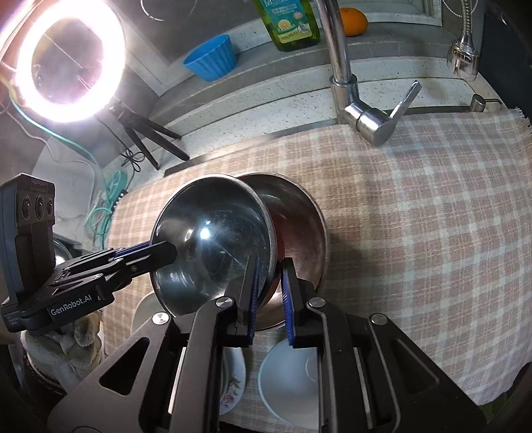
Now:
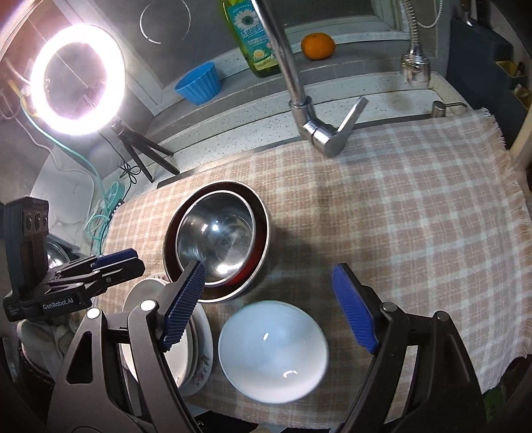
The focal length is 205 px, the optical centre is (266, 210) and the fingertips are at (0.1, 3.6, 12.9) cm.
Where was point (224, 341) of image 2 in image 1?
[267, 365]
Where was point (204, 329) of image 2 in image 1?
[235, 354]
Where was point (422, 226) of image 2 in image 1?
[470, 232]
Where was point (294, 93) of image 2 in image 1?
[339, 69]
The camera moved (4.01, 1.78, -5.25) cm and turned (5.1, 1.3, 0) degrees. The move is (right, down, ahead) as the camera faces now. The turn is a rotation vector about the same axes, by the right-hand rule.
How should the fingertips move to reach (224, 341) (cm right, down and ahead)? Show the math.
In image 1: (267, 365)
Lens distortion: too large to triangulate
Depth ≈ 17.7 cm
Right of the camera ≈ -4.4 cm
Down from the camera ≈ 13.5 cm
Offset = (right, down, depth) − fingertips = (-4.4, 13.5, 17.7) − (0.1, 3.6, 12.9) = (-4.5, 9.9, 4.8) cm
Is that point where the fingertips would close? no
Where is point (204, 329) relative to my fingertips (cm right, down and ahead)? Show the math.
In image 1: (235, 354)
Lens distortion: too large to triangulate
Depth ≈ 21.9 cm
Right of the camera ≈ -7.8 cm
Down from the camera ≈ 15.0 cm
Offset = (right, down, depth) − fingertips = (-7.8, 15.0, 21.9) − (0.1, 3.6, 12.9) = (-7.9, 11.4, 9.0) cm
Is that point where the fingertips would close? no
